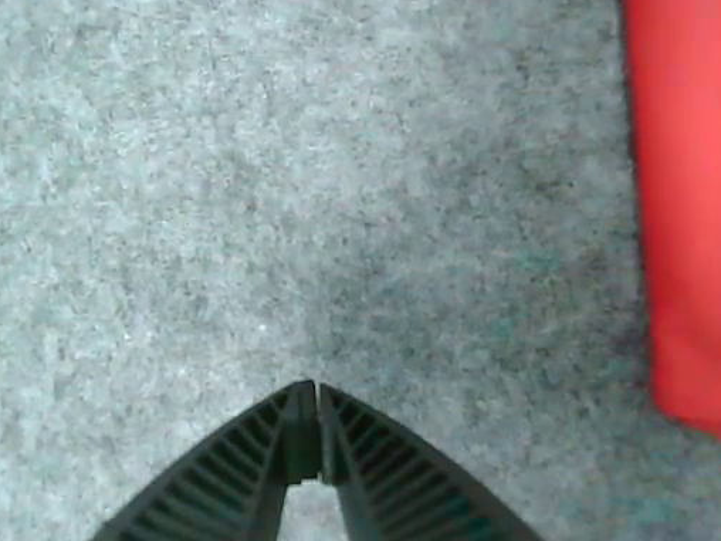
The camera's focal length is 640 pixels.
What is the direct line distance between the surface at (276,335) and the surface at (53,134)?
From the surface at (276,335) to the surface at (53,134) it is 74 millimetres.
Depth of the surface at (222,287) from the viewer?
Relative to the camera, the surface at (222,287) sits at a depth of 152 millimetres.
How far does the surface at (43,524) lie from the point of view of this shot?
In camera coordinates, the surface at (43,524) has a depth of 151 millimetres.
Distance from camera to the surface at (276,335): does it exceed 200 millimetres?
no
I want to know how far the surface at (70,87) is from the camera.
From the viewpoint of this photo, the surface at (70,87) is 158 millimetres away.
For this image, determine the depth of the surface at (518,90).
The camera is separated from the surface at (518,90) by 151 millimetres.
Could you estimate how far the surface at (24,310) is from the camera?
From the lens, the surface at (24,310) is about 155 millimetres away.
